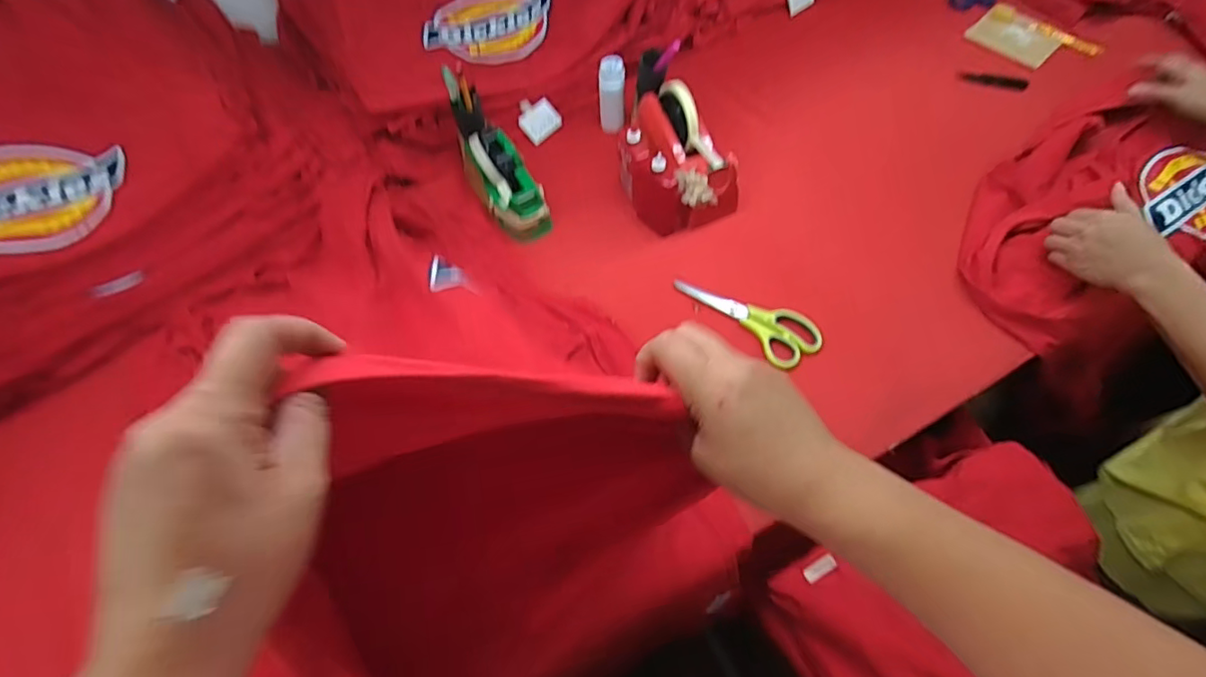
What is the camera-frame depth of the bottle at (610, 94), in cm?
84.4
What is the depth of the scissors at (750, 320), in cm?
71.4
